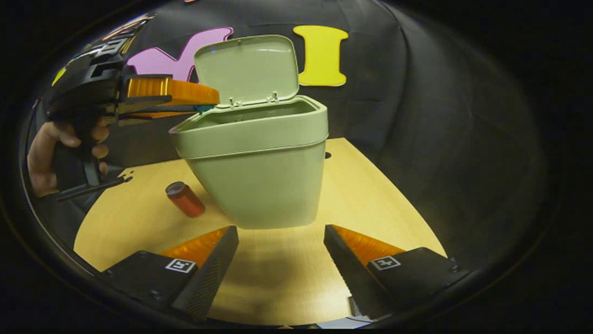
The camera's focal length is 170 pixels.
Say the depth of the wooden table at (376, 205). Report lengths in mm. Reply in plain English. Roughly 359 mm.
Between the surface at (295, 162) and the red can at (185, 198), which is nearer the lens? Reply in plain English. The surface at (295, 162), I think.
Which one is deeper in the image, the surface at (253, 159) or the surface at (301, 270)? Reply in plain English. It's the surface at (301, 270).
Estimate the distance from the camera to the surface at (381, 85). Report lengths in mm. Reply in plain English. The camera is 475 mm from the surface at (381, 85).
Estimate how far from the lens the surface at (145, 138) is. Report lengths in mm. Reply in plain English. 459 mm or so.
Estimate, in the real 3D scene, the distance from the wooden table at (376, 205) to the red can at (185, 198). Report lengths in mm. Reply in plain English. Roughly 454 mm in a straight line.
what depth is the surface at (369, 90) at
Report lengths in mm. Reply in plain English. I'd say 494 mm.
Along the viewing direction, how far away is the surface at (273, 151) in mm? Reply in plain English. Estimated at 176 mm.
